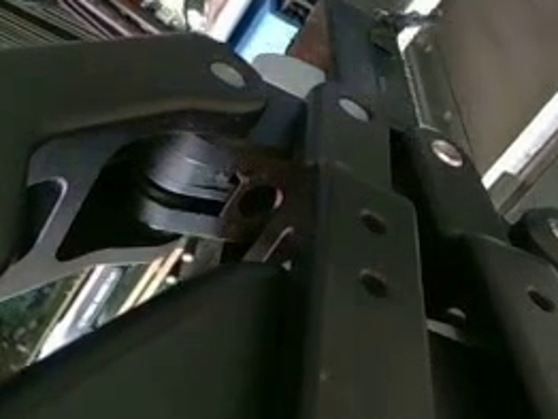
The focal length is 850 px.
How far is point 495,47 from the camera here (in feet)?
0.991

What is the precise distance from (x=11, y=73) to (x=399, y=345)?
51 millimetres

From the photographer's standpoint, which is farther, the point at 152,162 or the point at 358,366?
the point at 152,162

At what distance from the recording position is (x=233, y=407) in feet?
0.241

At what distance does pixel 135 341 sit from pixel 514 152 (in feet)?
0.531

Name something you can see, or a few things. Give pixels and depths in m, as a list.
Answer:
- disk (542, 7): 0.281 m

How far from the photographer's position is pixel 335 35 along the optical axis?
149mm

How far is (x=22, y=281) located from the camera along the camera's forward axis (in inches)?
3.93

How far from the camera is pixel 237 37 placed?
0.723 feet

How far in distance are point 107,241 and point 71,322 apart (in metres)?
0.270

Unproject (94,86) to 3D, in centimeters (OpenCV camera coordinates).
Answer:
(-2.2, -1.4, 9.8)

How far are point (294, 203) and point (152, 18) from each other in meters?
0.201

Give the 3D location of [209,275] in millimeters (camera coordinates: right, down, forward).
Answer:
(-7, 7, 87)

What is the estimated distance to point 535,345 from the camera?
8.7cm

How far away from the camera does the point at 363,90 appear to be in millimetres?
134

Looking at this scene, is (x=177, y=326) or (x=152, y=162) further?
(x=152, y=162)

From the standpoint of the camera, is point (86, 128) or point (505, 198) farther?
point (505, 198)

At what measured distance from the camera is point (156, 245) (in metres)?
0.113
